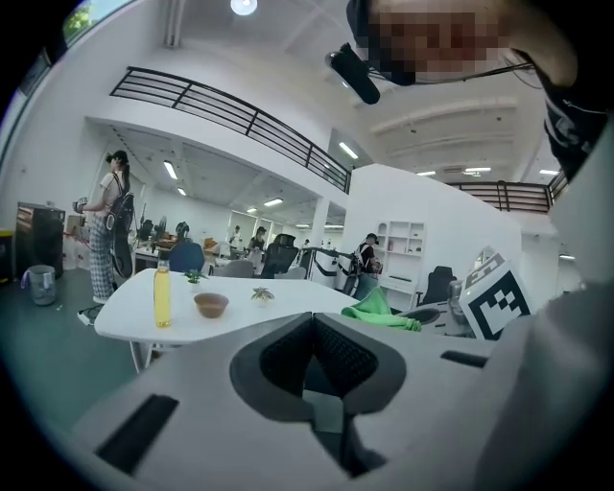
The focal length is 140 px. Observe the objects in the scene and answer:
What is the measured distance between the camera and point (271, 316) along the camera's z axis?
48.5cm

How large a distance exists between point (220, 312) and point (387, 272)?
2.951 metres

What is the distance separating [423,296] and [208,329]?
9.887ft

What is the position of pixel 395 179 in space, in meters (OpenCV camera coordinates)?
(1.943, -1.428, 2.811)

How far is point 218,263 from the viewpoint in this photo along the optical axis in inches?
86.66

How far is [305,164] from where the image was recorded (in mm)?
3074

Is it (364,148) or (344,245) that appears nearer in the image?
(344,245)

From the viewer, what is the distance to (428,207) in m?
2.266

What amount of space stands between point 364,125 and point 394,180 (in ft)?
10.470

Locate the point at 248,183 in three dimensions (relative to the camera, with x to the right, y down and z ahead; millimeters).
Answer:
(-1626, -1612, 3570)

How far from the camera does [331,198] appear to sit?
3461mm

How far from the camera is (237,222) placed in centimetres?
535.7

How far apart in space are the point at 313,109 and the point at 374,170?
2326mm

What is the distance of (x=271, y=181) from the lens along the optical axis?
3.403 meters

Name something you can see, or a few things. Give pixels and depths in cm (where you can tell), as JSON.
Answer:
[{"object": "cloth", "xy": [379, 313], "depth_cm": 19.4}, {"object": "brown bowl", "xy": [210, 306], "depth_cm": 38.0}, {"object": "yellow bottle", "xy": [162, 294]}, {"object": "small plant", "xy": [263, 294], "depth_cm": 52.5}]

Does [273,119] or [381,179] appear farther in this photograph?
[381,179]

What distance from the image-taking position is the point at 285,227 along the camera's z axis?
629.1cm

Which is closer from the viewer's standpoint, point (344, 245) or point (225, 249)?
point (344, 245)
